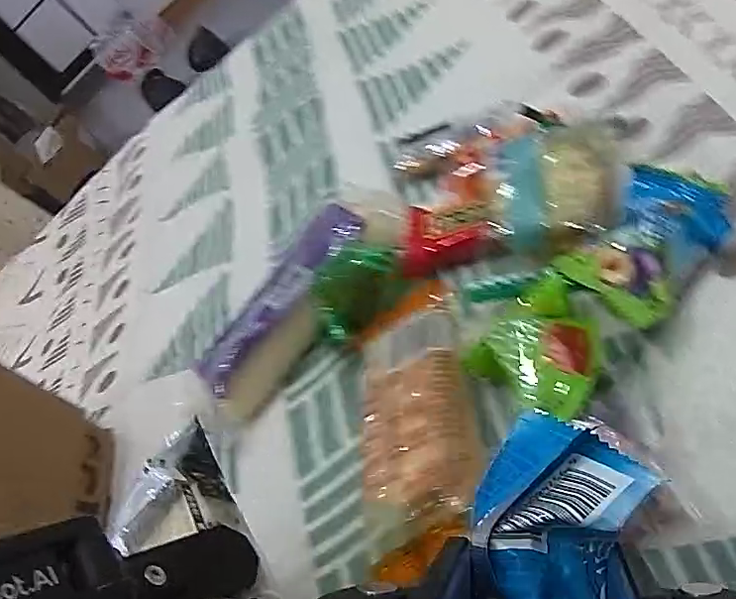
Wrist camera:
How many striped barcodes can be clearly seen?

One

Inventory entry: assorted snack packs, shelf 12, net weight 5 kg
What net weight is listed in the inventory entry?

The listed net weight is 5 kg.

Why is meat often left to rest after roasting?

Resting helps the meat keep its juices when it is cut.

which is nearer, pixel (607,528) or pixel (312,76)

pixel (607,528)

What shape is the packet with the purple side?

It is a long, narrow rectangle.

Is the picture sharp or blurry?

Blurry, as if from motion

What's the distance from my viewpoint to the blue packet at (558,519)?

124 millimetres

